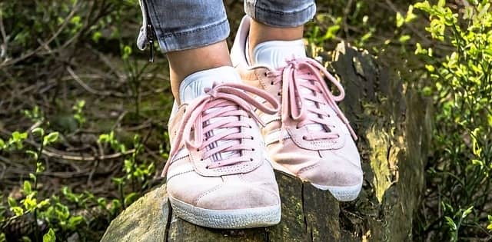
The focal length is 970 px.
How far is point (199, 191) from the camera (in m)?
0.831
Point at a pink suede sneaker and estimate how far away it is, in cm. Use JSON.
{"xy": [302, 117], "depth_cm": 92.9}
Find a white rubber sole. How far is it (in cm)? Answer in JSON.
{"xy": [227, 216], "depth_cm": 81.4}
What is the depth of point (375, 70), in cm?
117.2
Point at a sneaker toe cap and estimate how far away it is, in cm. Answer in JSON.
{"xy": [237, 197], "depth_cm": 81.7}
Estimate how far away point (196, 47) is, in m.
0.867
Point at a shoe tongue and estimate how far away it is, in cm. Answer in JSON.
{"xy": [199, 90], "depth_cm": 87.6}
